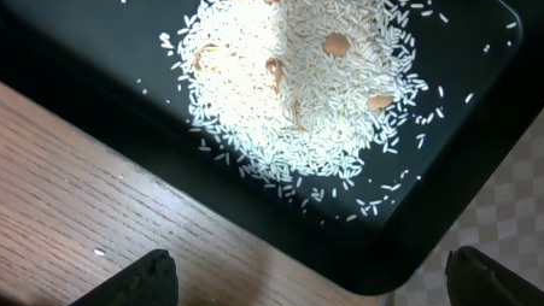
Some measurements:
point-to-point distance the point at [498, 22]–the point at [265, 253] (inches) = 8
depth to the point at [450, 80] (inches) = 8
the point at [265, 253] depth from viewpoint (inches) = 10
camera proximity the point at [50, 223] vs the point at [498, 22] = point at [498, 22]
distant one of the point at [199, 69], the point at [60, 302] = point at [60, 302]
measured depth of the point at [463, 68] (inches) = 8
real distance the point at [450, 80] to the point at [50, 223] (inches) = 10
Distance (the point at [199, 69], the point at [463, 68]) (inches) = 6
